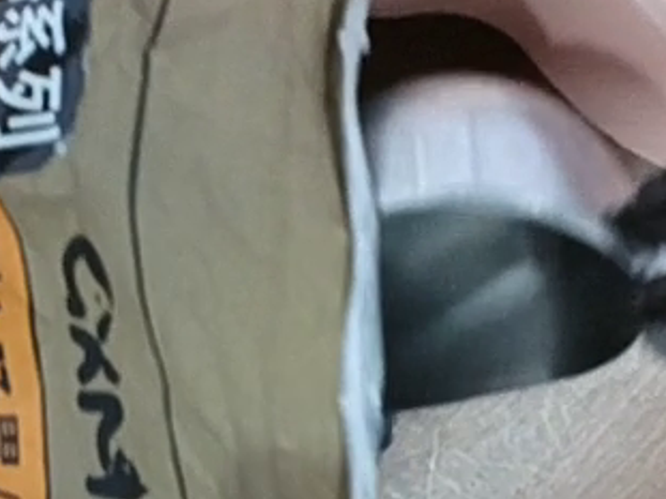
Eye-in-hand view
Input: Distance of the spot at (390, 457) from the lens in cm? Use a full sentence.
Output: The spot at (390, 457) has a depth from the camera of 21 centimetres.
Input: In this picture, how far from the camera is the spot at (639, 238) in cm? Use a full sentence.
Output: The estimated depth of the spot at (639, 238) from the camera is 9 centimetres.
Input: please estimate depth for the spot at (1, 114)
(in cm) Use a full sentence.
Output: From the lens, the spot at (1, 114) is about 10 centimetres away.
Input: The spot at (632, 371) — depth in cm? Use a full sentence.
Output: The distance between the camera and the spot at (632, 371) comes out to 20 centimetres.
